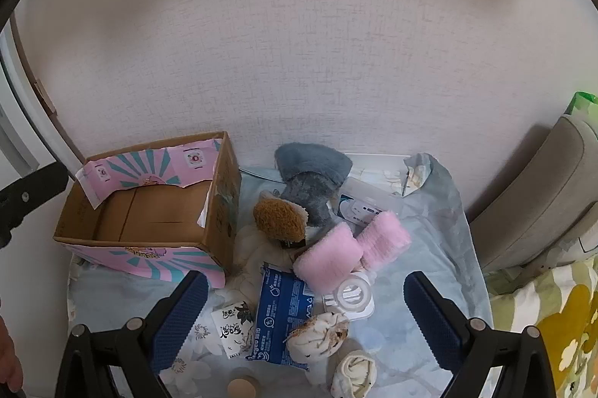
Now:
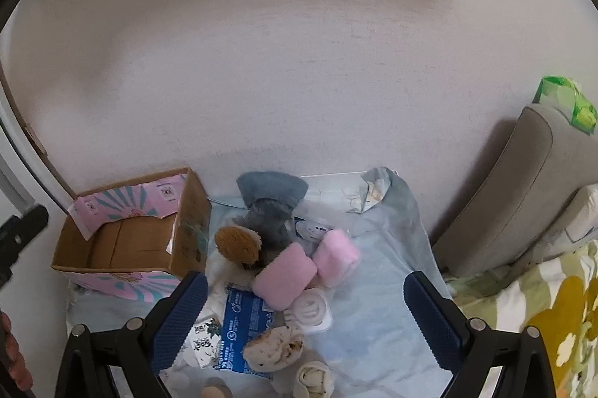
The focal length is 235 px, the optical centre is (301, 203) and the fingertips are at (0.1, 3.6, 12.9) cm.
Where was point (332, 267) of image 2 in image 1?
[379, 251]
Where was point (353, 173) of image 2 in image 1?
[396, 156]
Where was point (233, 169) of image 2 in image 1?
[273, 138]
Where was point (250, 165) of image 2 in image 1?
[291, 135]
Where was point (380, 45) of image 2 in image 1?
[446, 32]
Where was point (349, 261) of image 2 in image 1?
[401, 245]
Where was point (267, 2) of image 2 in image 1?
out of view
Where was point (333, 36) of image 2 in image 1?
[404, 14]
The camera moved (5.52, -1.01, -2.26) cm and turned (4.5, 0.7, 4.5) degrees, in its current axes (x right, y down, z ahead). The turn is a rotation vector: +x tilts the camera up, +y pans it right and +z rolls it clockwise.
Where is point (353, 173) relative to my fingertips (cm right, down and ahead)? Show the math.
Match in image 1: (396, 156)
Lens distortion: too large to triangulate
Depth ~ 36.7 cm
Right of the camera ~ 8.4 cm
Down from the camera ~ -4.7 cm
From the fingertips = (right, down, depth) - fingertips = (8.4, -4.7, 36.7) - (0.1, 3.6, 12.9) = (8.3, -8.3, 23.8) cm
Between the fingers? no
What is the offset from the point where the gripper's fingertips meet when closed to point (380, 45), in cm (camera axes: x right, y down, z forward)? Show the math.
Match in image 1: (446, 32)
Lens distortion: too large to triangulate
Depth ~ 20.9 cm
Right of the camera ~ 8.9 cm
Down from the camera ~ -17.8 cm
From the fingertips = (right, down, depth) - fingertips = (8.9, -17.8, 20.9) - (0.1, 3.6, 12.9) = (8.8, -21.4, 8.0) cm
Between the fingers? no
